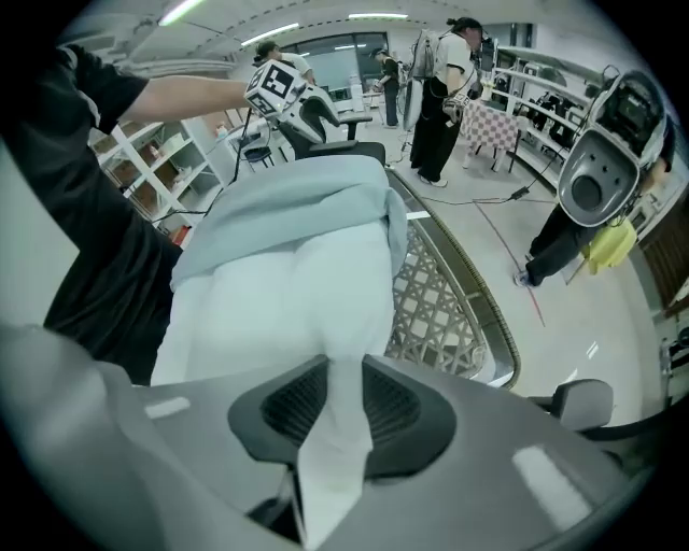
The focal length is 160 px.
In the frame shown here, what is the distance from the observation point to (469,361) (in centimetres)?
20.3

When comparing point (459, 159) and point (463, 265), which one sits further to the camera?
point (459, 159)

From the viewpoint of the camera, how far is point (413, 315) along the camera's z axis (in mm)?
259

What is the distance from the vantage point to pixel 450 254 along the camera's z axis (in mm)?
296

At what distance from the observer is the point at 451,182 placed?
140.0 cm

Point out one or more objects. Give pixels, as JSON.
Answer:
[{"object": "white pillow", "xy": [290, 301]}]

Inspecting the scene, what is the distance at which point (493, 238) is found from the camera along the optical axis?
102.1 cm

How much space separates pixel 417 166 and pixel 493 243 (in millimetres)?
1162

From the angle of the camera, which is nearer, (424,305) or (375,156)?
(424,305)

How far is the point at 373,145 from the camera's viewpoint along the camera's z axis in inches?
37.41

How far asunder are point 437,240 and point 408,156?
2166 mm

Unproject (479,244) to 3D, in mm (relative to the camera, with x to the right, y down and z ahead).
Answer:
(1036, -241, 1022)

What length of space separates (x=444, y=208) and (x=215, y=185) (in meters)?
3.126

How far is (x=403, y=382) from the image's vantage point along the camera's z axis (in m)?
0.066

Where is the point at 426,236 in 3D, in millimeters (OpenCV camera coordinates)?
(180, -88, 327)

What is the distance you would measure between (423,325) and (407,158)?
226.8 centimetres

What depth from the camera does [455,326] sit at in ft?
0.775

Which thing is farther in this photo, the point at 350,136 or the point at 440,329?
the point at 350,136
